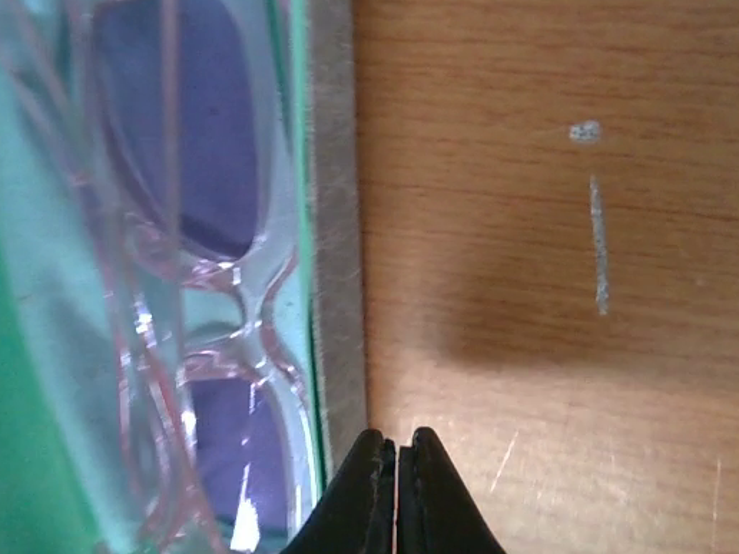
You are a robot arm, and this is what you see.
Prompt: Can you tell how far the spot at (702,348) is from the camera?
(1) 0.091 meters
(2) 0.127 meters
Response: 1

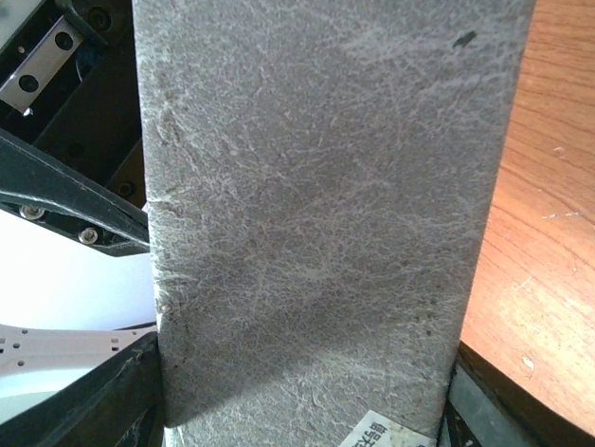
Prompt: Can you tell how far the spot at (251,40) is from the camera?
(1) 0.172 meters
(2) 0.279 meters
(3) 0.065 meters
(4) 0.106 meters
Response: 3

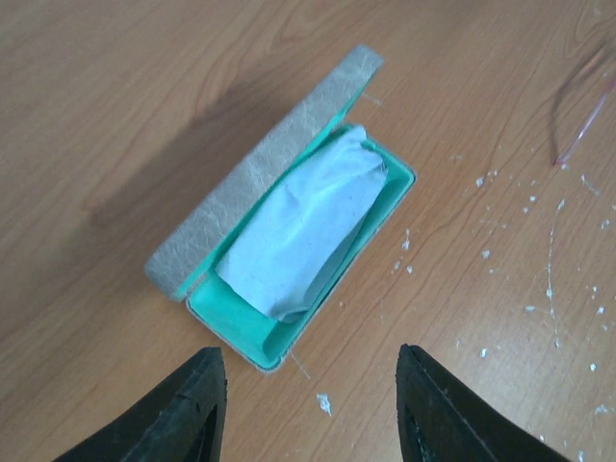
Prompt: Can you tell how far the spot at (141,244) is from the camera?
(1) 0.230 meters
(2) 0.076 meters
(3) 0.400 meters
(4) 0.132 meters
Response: 1

